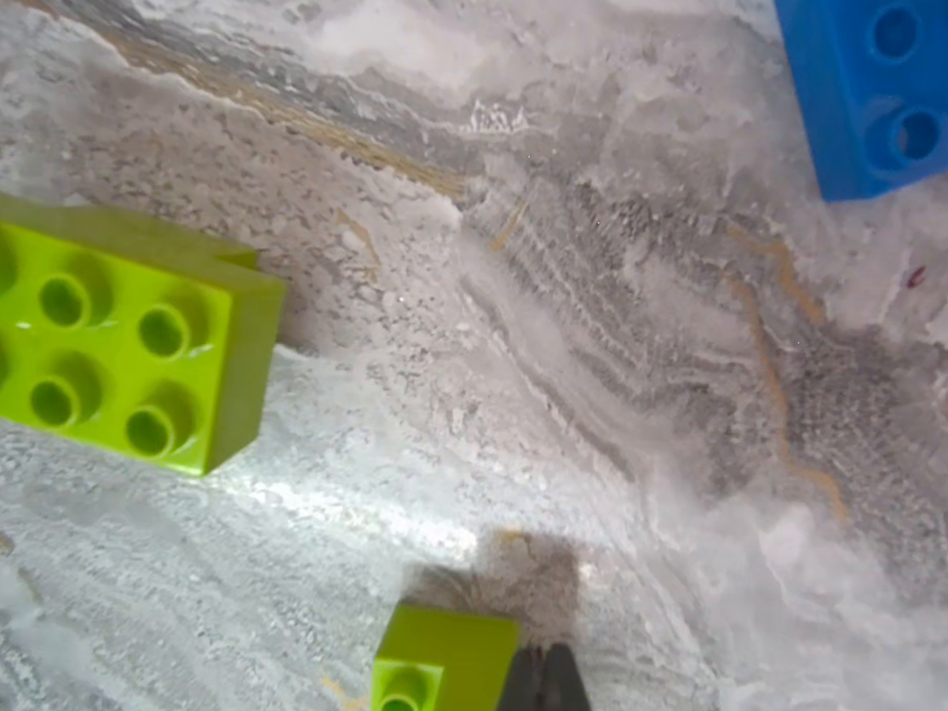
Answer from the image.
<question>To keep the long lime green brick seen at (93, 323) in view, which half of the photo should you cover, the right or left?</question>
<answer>right</answer>
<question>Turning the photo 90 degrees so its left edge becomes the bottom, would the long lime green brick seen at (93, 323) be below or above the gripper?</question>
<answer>below</answer>
